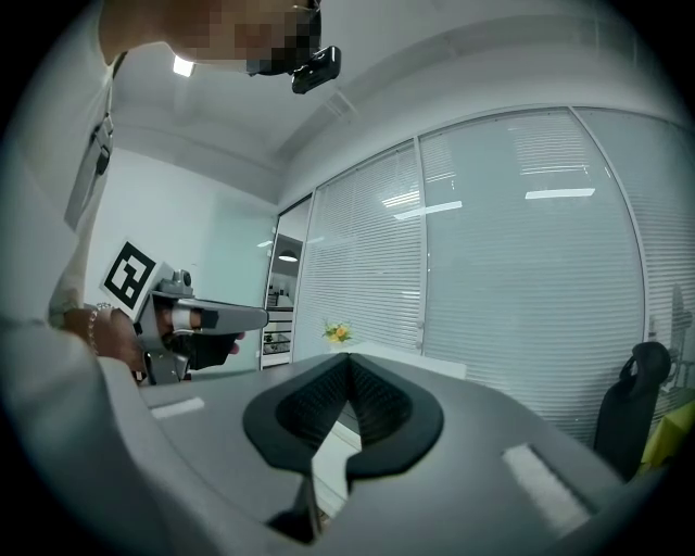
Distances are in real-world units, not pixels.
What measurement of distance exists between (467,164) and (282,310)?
2716mm

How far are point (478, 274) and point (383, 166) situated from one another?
0.969 metres

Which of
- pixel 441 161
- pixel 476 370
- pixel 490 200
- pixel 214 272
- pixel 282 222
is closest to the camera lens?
pixel 476 370

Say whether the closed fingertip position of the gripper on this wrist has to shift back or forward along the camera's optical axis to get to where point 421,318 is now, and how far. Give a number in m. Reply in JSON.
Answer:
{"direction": "forward", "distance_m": 0.608}

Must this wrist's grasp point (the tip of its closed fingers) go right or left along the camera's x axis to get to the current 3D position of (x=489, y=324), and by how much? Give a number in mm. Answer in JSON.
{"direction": "right", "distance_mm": 569}

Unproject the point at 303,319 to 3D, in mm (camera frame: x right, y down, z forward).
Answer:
(-386, 381, 1337)

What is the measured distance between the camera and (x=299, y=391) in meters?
0.066

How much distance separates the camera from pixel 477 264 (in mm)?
598

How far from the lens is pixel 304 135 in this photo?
1.911 metres

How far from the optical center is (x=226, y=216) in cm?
169.6

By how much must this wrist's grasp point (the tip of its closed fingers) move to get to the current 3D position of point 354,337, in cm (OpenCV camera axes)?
(4.1, 33.2, 86.7)

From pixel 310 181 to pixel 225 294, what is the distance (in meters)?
1.661

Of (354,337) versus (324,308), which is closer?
(354,337)

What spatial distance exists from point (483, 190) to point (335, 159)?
1.398 meters

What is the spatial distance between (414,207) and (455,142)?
49.6 cm

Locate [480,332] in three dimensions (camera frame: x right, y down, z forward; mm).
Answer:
(535, 236, 542)

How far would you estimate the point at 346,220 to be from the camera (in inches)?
47.67

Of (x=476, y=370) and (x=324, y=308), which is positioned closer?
(x=476, y=370)

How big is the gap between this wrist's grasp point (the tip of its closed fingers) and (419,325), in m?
0.720

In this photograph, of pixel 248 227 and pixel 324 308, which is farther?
pixel 248 227

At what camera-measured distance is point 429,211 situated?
2.560 feet

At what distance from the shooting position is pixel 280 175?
7.383 ft

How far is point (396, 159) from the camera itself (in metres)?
0.997

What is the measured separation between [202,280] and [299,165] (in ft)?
6.386

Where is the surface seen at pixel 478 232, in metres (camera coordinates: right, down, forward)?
(0.575, -0.187, 0.607)

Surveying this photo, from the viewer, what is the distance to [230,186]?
68.31 inches

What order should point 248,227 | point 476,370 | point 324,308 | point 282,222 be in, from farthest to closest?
1. point 282,222
2. point 248,227
3. point 324,308
4. point 476,370
